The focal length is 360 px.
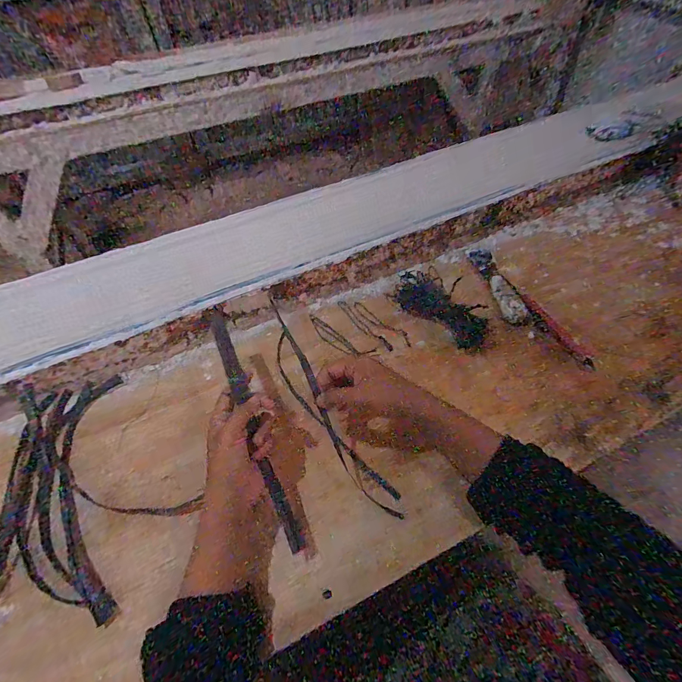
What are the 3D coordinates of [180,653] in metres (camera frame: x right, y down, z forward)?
(-0.132, 0.256, 0.294)

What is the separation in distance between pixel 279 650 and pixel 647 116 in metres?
0.898

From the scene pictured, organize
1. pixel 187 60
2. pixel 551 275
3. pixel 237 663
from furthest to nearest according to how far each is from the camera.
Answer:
pixel 187 60
pixel 551 275
pixel 237 663

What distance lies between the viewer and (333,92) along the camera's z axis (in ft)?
4.089

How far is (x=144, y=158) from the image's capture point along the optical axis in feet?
3.917

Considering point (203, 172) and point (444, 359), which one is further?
point (203, 172)

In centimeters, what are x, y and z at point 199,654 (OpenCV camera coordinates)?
(-11.7, 26.0, 29.8)

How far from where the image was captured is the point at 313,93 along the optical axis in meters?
1.228

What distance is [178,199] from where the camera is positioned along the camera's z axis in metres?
1.318

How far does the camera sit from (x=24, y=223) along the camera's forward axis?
3.732 ft

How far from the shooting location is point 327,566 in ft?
1.173

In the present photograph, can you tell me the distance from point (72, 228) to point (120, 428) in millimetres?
1107

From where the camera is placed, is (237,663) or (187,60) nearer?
(237,663)

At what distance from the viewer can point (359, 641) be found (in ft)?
1.078

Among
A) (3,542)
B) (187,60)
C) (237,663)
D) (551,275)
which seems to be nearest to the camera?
(237,663)

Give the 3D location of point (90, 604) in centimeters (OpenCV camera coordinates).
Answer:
(-23.5, 24.7, 33.7)

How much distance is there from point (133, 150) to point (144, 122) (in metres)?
0.093

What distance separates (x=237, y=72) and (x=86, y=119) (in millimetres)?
468

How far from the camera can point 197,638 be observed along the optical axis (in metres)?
0.304

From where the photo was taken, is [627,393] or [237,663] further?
[627,393]

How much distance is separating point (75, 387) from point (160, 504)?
20.7 centimetres

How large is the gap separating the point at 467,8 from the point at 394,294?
1.132 m

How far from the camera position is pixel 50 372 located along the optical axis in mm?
475
